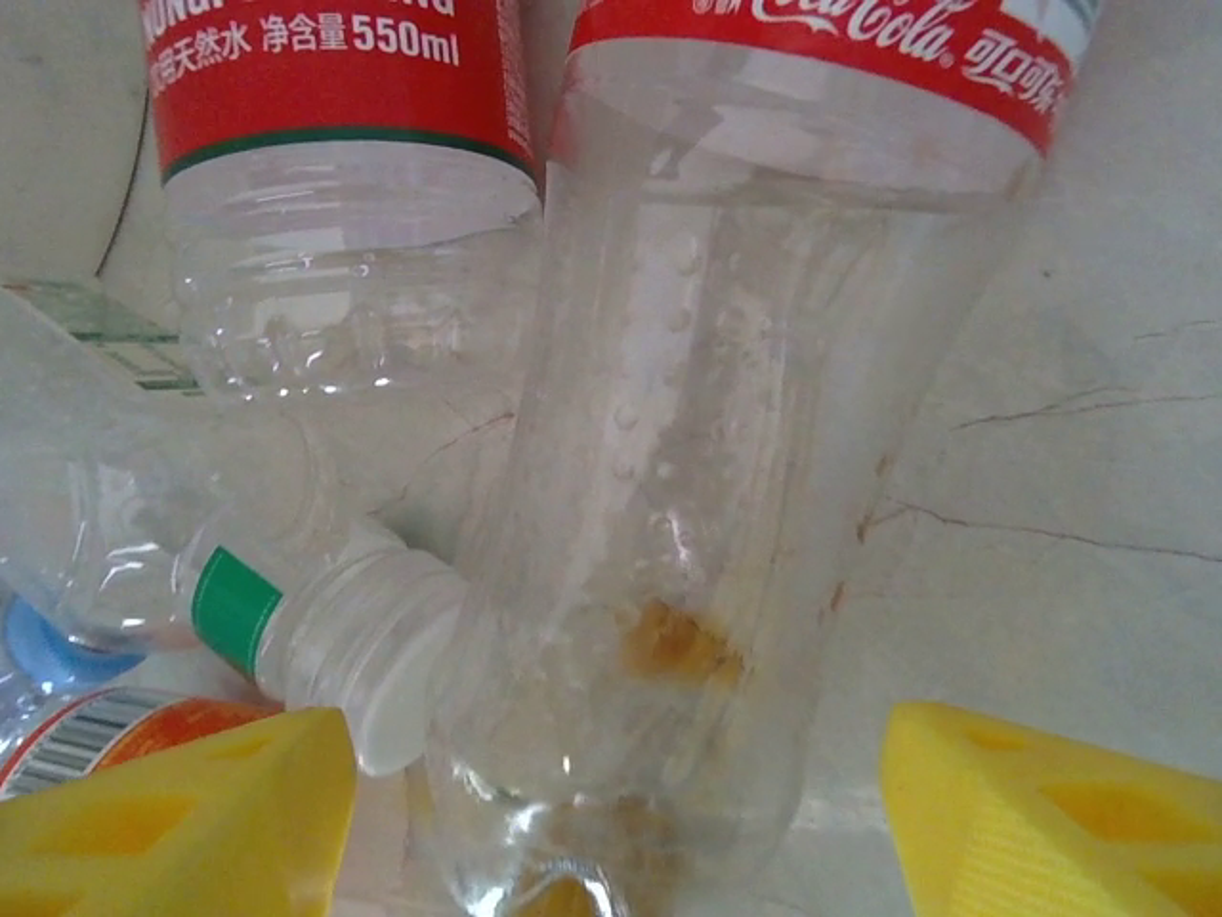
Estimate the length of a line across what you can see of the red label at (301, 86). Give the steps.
Physical span ≈ 5.6 cm
Edge pixels: (151, 89), (521, 82)
Apparent span = √((521 - 151)² + (89 - 82)²) = 370 px
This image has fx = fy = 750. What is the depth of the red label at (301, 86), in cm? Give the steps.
Depth = focal length · physical span / apparent span = 750 · 5.6 / 370 = 11.4 cm
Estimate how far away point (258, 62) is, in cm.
10.3
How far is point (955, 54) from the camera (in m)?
0.071
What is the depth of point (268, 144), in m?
0.105
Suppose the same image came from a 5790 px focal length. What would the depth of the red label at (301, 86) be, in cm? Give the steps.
Depth = focal length · physical span / apparent span = 5790 · 5.6 / 370 = 87.6 cm
